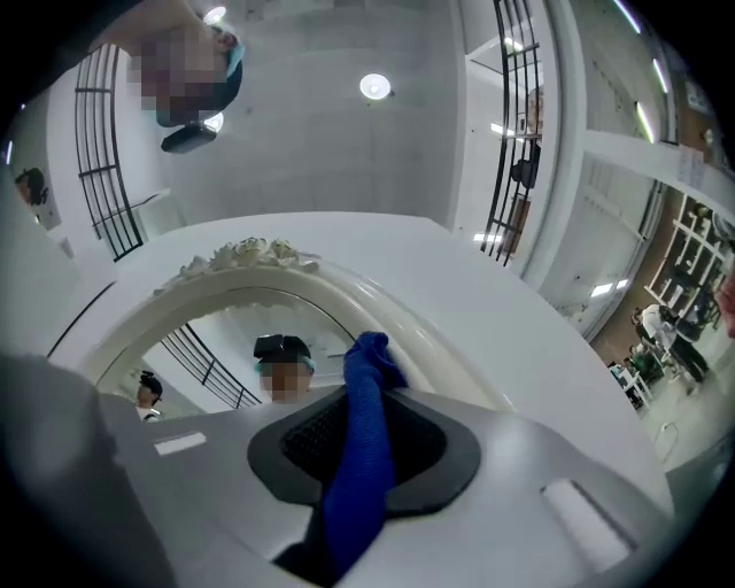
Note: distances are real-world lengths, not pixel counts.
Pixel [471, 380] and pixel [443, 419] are 0.038 meters apart.
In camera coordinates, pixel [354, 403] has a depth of 0.085 meters.
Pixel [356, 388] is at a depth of 0.092 meters.
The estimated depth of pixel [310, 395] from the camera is 0.084 meters.
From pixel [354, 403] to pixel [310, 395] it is 0.024 meters.
